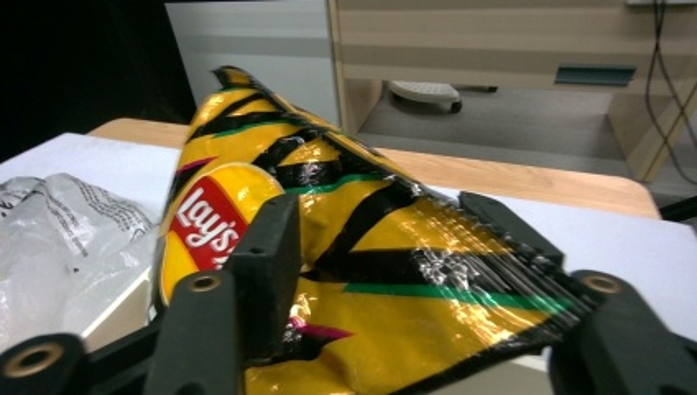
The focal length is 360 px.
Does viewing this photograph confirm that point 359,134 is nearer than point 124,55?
No

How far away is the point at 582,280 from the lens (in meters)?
0.07

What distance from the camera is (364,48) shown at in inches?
53.52

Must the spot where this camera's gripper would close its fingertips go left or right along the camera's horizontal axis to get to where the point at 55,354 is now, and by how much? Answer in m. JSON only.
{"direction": "left", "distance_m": 0.053}

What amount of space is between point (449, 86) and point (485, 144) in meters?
0.44

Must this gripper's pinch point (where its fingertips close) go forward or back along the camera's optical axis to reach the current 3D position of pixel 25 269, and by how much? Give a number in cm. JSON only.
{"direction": "forward", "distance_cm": 8.3}

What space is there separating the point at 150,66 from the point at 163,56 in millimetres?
64

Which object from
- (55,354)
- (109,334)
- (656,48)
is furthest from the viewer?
(656,48)

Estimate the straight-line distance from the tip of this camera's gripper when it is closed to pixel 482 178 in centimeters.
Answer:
32.9

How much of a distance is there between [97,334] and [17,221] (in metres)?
0.12

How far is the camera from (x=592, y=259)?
284 millimetres

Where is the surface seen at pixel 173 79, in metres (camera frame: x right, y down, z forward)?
(-0.728, -0.490, 1.485)

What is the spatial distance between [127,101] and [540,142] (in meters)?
1.71

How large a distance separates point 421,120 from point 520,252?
1.75 metres

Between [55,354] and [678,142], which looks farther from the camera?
[678,142]

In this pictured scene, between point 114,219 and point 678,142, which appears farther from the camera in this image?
point 678,142

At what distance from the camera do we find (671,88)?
107.4 centimetres

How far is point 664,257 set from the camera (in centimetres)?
28.0

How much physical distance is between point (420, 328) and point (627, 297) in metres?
0.04

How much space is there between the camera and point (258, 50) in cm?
146.5

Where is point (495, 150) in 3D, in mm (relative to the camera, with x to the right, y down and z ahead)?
(620, -195, 1498)

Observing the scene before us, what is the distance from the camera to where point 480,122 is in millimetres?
1691

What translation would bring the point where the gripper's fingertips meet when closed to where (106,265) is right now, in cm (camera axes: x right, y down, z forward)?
(-18.7, 4.4, 14.9)

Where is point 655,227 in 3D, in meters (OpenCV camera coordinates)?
(0.266, 0.027, 0.307)

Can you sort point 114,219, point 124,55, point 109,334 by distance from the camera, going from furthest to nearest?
point 124,55 > point 114,219 > point 109,334

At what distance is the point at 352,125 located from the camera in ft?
5.37

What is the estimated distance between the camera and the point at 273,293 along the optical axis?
0.242 ft
